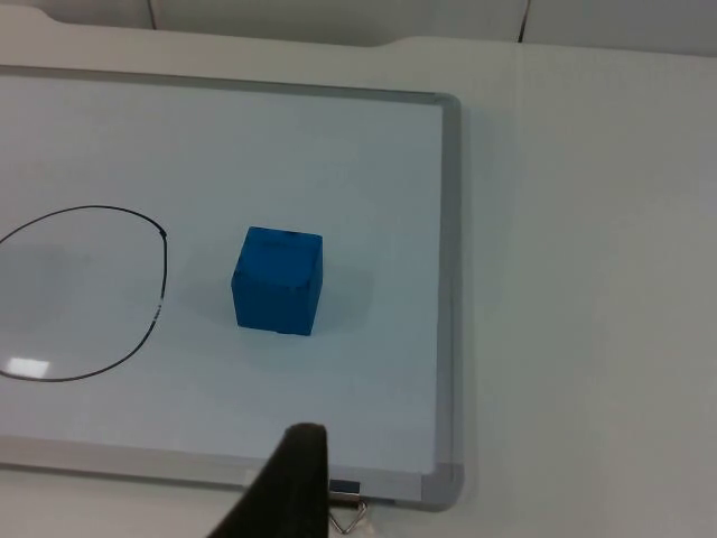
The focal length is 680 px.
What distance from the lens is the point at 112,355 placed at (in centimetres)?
44.4

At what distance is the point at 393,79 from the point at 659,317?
1.094 ft

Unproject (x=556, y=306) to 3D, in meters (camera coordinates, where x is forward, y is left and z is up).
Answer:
(0.475, -0.138, -0.013)

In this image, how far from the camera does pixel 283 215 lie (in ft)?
1.72

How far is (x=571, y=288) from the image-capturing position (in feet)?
1.59

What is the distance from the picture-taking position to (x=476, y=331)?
46.1 cm

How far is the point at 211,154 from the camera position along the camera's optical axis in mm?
571

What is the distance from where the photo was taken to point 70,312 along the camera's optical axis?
46.6 cm

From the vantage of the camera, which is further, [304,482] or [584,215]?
[584,215]

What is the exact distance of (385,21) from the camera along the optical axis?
2.322 feet

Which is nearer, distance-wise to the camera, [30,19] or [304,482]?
[304,482]

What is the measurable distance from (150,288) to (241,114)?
203 millimetres

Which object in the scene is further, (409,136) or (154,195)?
(409,136)

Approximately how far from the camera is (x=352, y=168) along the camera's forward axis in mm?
560

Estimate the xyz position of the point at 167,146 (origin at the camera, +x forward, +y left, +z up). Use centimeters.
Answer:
(57.7, 15.9, 12.0)

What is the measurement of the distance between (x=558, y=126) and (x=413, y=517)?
0.38 metres

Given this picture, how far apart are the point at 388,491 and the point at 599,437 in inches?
5.22
